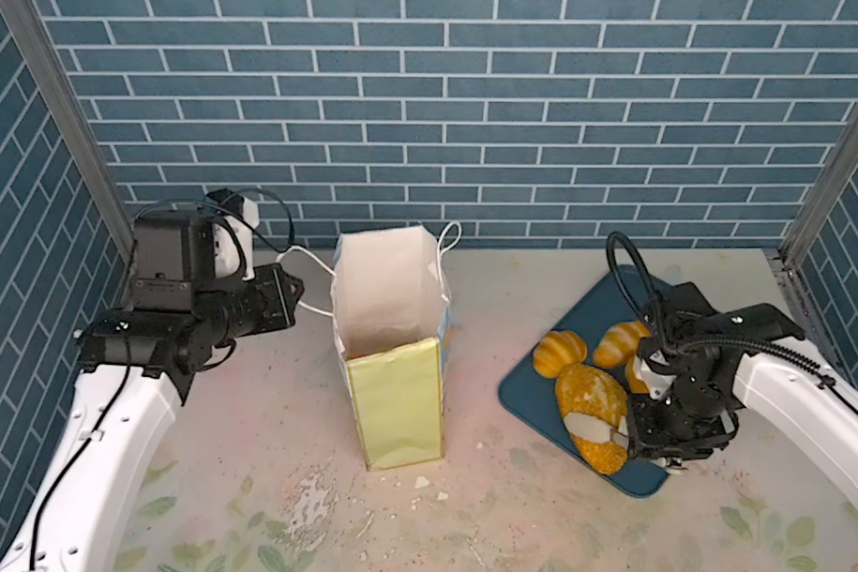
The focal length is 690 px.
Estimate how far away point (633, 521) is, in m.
0.927
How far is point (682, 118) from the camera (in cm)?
108.4
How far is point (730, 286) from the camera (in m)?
1.220
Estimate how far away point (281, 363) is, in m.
1.093
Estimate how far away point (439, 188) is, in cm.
118.5
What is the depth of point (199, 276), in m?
0.598
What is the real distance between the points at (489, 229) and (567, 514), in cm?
54.5
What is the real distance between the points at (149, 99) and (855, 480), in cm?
103.3
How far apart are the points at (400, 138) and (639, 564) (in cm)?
71.7
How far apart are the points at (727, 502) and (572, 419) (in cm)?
23.6
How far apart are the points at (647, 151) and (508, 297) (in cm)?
32.9
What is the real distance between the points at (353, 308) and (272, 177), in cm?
31.4
